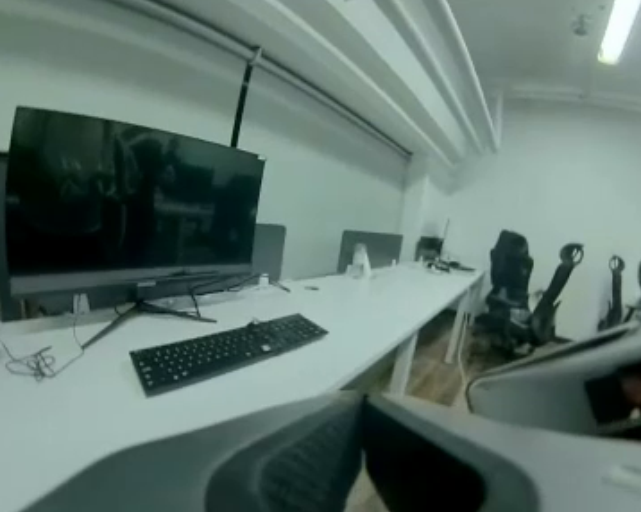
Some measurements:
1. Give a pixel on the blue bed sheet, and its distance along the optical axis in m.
no blue bed sheet in view
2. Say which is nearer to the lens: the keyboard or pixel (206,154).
the keyboard
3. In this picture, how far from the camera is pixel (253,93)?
1.18 metres
